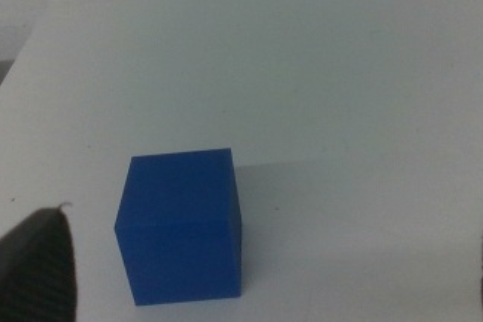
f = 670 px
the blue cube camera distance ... 0.29 metres
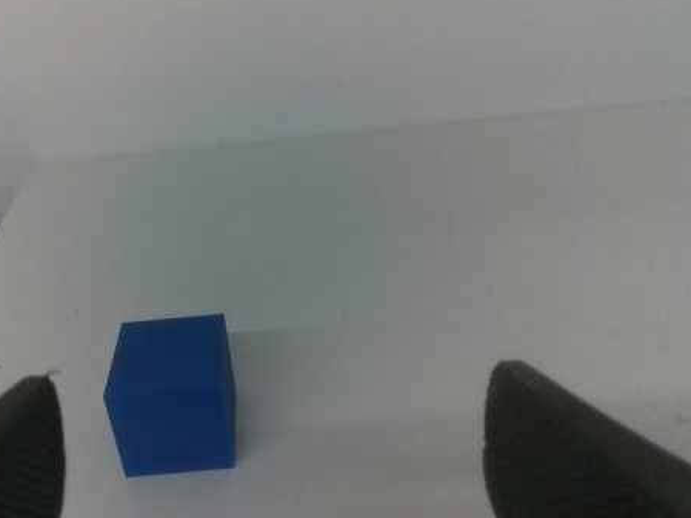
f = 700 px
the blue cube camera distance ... 0.29 metres
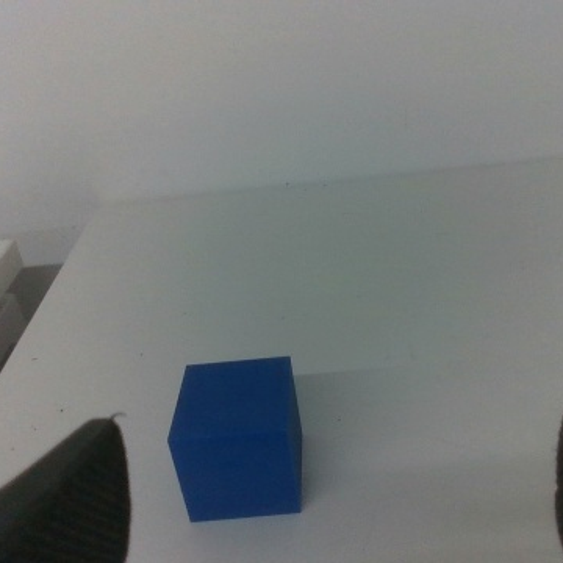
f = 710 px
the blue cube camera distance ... 0.29 metres
